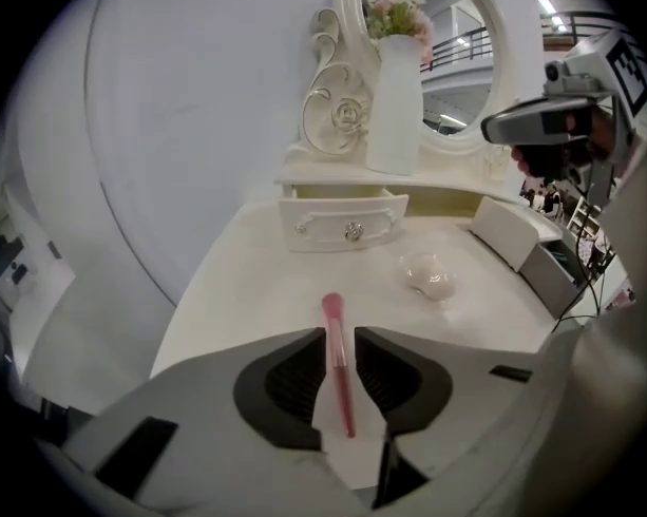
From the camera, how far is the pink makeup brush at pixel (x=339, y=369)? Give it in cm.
12.4
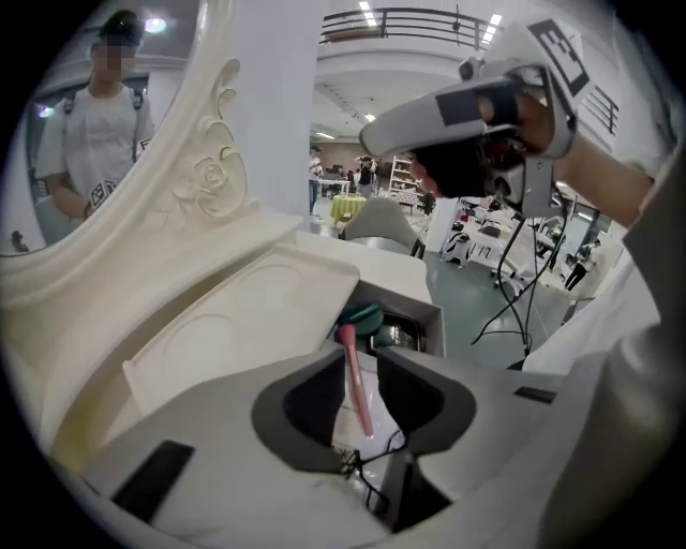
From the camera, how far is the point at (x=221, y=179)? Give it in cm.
22.1
